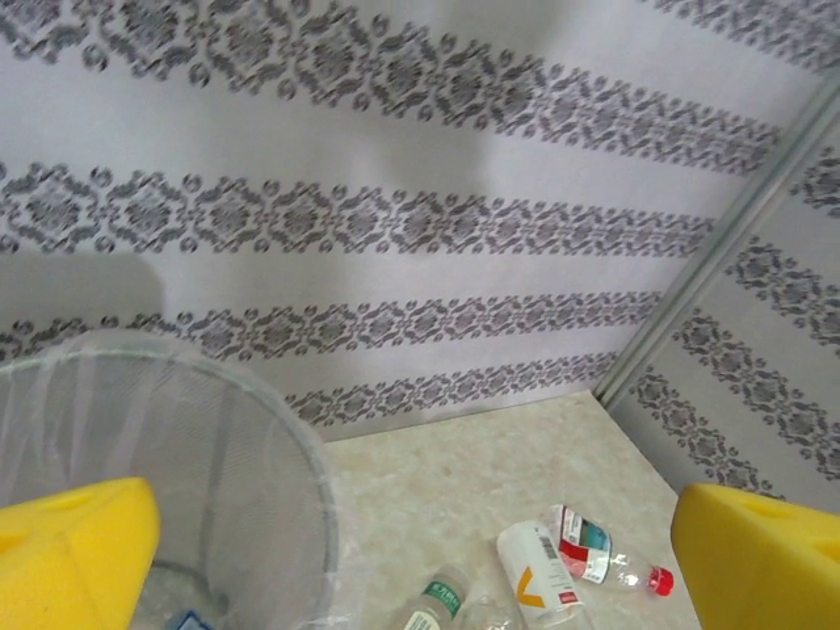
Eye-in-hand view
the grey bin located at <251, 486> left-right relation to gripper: left
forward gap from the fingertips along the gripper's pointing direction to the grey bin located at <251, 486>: 22.1 centimetres
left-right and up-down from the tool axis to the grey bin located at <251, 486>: 12.2 centimetres left / 20.9 centimetres down
